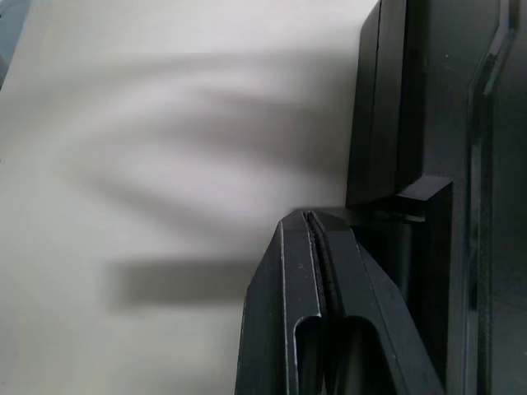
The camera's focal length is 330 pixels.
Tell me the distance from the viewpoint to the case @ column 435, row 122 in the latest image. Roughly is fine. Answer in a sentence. From the lens, the case @ column 435, row 122 in the latest image is about 7 centimetres away.
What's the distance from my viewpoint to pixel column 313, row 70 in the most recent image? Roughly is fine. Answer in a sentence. From the look of it, pixel column 313, row 70 in the most recent image is 11 centimetres from the camera.
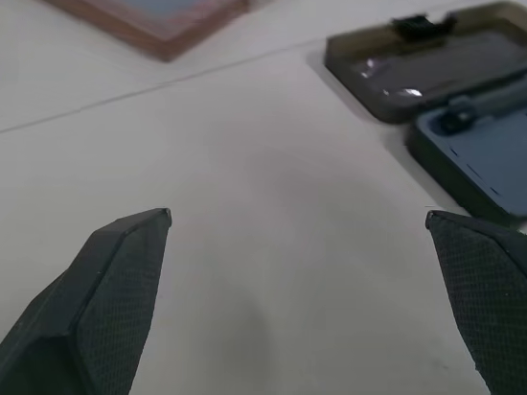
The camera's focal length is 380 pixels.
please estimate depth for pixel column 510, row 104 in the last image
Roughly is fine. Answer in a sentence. Relative to the camera, pixel column 510, row 104 in the last image sits at a depth of 22 centimetres.
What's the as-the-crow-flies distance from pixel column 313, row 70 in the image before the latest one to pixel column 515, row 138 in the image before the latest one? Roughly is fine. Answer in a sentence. The distance from pixel column 313, row 70 in the image before the latest one to pixel column 515, row 138 in the image before the latest one is 6 centimetres.
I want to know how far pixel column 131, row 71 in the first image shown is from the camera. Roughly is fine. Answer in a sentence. From the look of it, pixel column 131, row 71 in the first image shown is 11 centimetres from the camera.
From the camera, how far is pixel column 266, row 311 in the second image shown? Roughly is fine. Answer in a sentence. Along the camera's viewing axis, pixel column 266, row 311 in the second image shown is 15 centimetres out.
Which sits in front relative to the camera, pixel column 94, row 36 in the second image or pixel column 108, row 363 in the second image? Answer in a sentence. Measured from the camera, the closer of pixel column 94, row 36 in the second image and pixel column 108, row 363 in the second image is pixel column 108, row 363 in the second image.
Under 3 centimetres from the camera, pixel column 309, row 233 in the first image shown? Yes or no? no
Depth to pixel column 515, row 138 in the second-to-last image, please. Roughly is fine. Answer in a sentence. Pixel column 515, row 138 in the second-to-last image has a depth from the camera of 8 centimetres.
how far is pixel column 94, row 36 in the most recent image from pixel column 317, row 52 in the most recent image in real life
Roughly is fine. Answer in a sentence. The estimated distance from pixel column 94, row 36 in the most recent image to pixel column 317, row 52 in the most recent image is 16 centimetres.
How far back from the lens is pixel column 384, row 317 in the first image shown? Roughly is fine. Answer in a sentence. The camera depth at pixel column 384, row 317 in the first image shown is 6 centimetres.
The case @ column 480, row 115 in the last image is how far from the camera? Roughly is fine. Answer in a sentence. From the look of it, the case @ column 480, row 115 in the last image is 21 centimetres from the camera.
